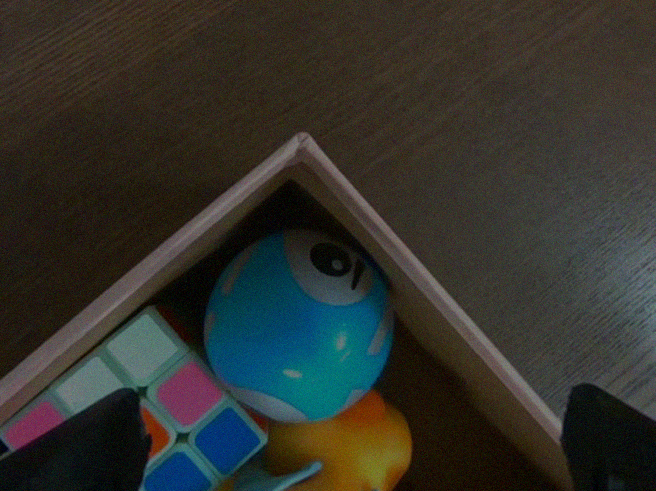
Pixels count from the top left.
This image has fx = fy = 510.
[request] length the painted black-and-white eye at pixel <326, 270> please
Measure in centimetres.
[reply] 2.7 centimeters
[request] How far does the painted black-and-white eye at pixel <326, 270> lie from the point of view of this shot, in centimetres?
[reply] 14.5 centimeters
